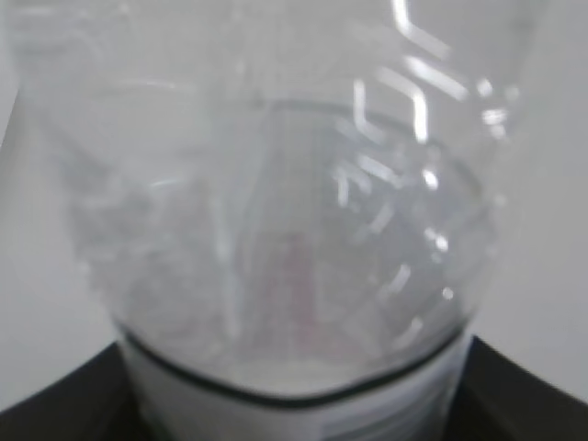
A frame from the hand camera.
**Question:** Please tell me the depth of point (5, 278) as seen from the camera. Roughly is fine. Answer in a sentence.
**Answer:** Its depth is about 15 inches.

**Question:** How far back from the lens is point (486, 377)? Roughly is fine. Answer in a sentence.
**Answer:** The camera is 3 inches from point (486, 377).

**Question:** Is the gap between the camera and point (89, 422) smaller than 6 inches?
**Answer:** Yes

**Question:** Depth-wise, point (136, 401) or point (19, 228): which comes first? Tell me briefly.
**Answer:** Point (136, 401), it seems.

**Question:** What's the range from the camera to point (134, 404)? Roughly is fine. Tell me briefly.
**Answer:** About 3 inches from the camera.

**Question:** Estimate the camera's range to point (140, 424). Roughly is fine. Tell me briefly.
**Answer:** 3 inches, roughly.

